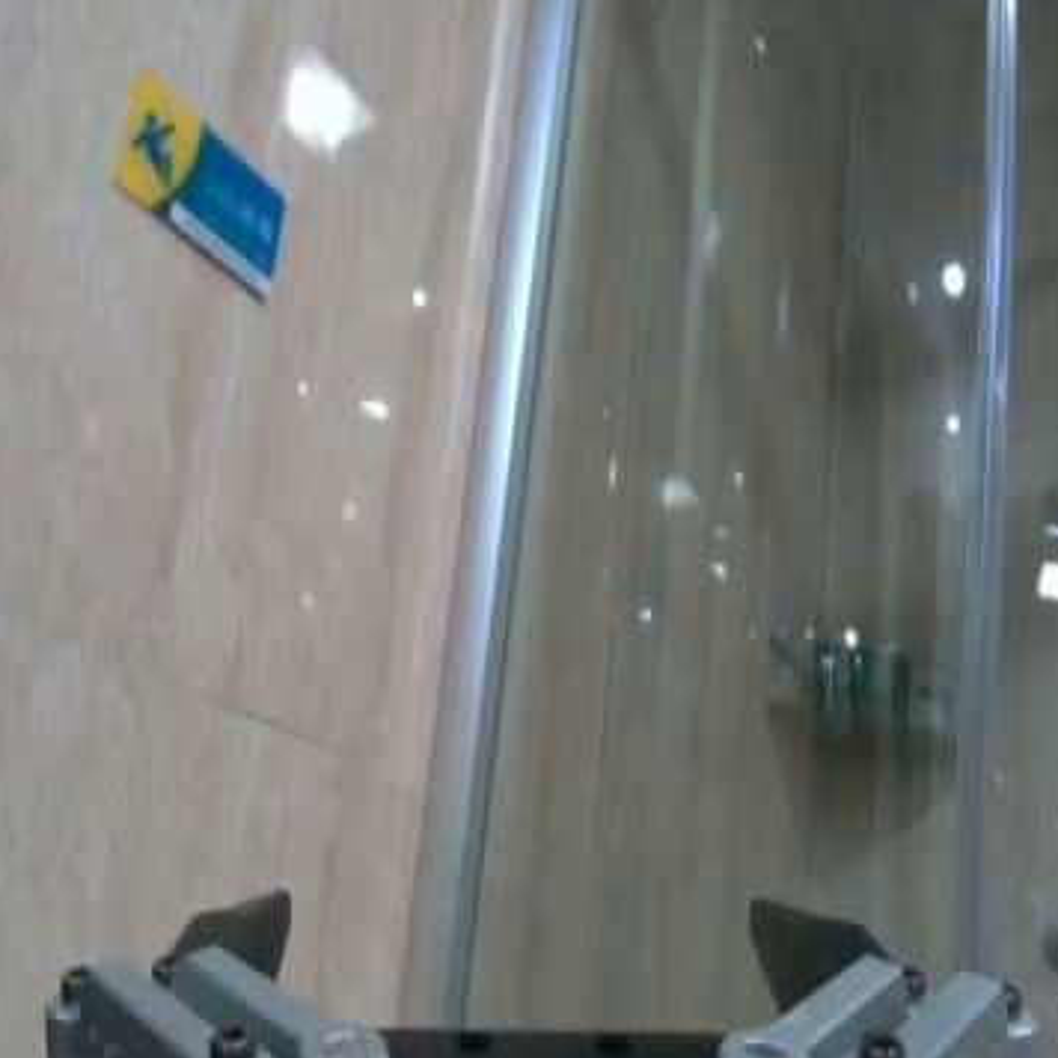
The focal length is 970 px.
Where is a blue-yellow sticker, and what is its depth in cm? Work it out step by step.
Pixel: (179, 167)
Edge pixels: (173, 222), (234, 153)
Span in the image = √((234 - 173)² + (222 - 153)²) = 92 px
Physical span ≈ 5.8 cm
Distance = focal length · physical span / span in the image = 970 · 5.8 / 92 = 61.2 cm
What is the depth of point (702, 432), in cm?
77.5
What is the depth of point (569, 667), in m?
0.73
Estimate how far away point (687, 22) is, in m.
0.94
